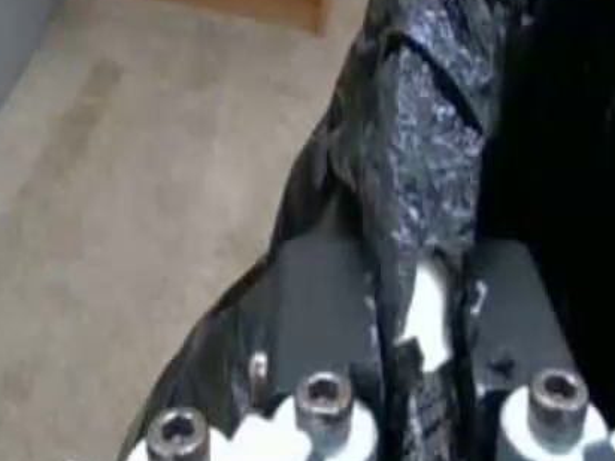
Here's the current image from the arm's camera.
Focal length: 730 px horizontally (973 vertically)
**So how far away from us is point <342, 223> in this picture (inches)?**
4.8 in

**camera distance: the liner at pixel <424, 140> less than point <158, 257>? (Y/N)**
Y

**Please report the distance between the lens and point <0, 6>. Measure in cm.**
88.4 cm

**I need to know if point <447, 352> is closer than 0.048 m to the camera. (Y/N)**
N

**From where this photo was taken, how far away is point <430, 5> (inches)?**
5.1 in

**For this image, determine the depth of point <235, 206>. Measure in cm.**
86.0 cm

